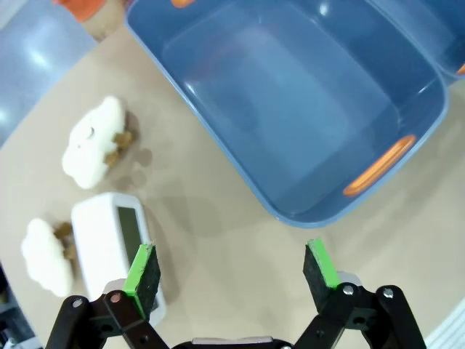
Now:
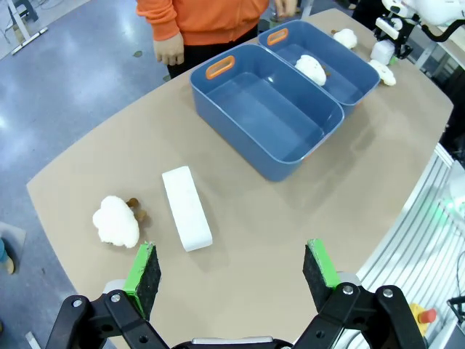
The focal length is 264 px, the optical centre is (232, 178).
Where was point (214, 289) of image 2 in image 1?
out of view
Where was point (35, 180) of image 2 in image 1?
out of view
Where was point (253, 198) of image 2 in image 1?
[242, 244]
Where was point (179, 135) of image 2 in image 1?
[132, 113]
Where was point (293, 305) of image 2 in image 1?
out of view
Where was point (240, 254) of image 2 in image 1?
[208, 331]
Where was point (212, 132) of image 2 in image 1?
[186, 106]
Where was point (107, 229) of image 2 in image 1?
[33, 268]
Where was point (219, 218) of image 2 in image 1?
[180, 271]
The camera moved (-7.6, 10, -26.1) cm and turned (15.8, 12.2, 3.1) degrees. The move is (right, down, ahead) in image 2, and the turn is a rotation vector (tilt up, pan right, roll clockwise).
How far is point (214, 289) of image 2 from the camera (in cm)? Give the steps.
Same point in image 1: out of view, so can't triangulate
Depth ≈ 42.4 cm
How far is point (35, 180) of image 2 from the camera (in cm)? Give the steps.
Same point in image 1: out of view, so can't triangulate
Depth ≈ 47.6 cm
